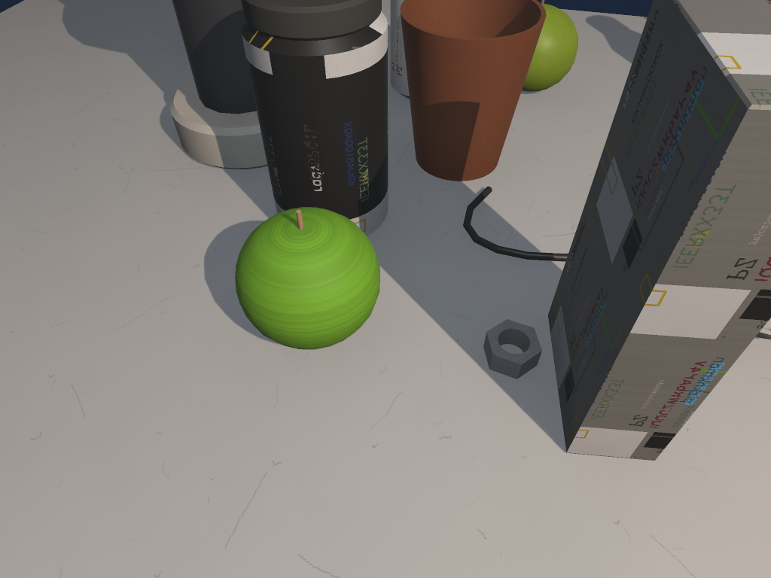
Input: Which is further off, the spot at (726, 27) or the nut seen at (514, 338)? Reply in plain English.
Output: Farther: the nut seen at (514, 338)
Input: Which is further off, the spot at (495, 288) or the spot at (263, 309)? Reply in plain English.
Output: Farther: the spot at (495, 288)
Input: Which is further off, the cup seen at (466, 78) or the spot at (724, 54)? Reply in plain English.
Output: Farther: the cup seen at (466, 78)
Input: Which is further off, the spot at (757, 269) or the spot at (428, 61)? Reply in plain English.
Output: Farther: the spot at (428, 61)
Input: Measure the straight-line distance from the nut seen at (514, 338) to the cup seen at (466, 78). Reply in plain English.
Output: 16.0 cm
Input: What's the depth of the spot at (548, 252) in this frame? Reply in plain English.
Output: 34.6 cm from the camera.
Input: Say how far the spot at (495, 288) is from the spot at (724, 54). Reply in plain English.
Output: roughly 19.4 cm
